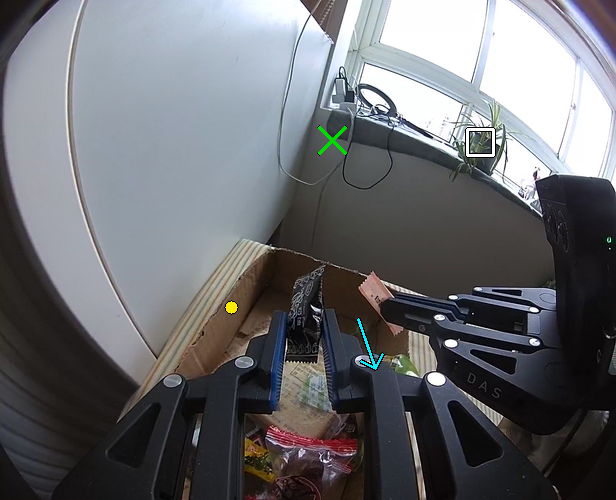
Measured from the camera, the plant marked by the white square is 0.477 m away.
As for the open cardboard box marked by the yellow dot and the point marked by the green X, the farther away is the point marked by the green X.
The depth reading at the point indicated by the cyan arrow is 0.073 m.
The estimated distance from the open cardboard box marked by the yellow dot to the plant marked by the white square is 0.736 m.
